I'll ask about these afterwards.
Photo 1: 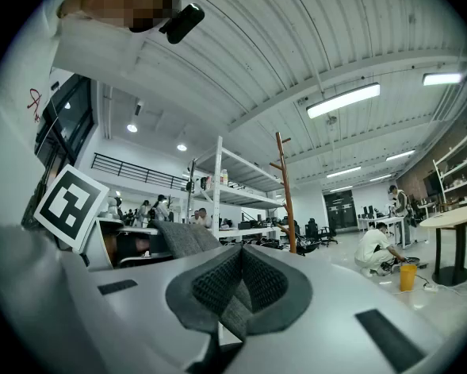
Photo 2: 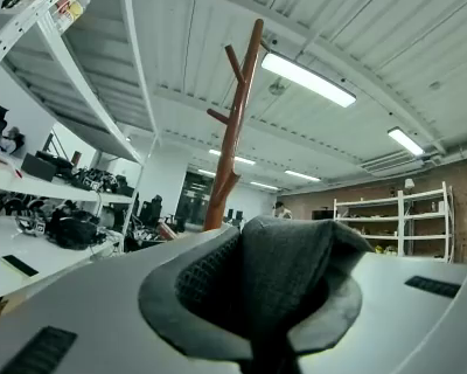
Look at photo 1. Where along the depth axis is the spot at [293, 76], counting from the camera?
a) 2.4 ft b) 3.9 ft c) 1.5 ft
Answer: b) 3.9 ft
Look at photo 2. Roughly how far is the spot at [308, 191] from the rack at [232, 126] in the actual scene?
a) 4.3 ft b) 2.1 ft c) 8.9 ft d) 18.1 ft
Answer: d) 18.1 ft
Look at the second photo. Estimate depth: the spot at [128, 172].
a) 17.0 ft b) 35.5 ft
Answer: a) 17.0 ft
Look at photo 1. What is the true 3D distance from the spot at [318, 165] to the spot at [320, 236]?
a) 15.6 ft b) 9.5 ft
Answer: b) 9.5 ft
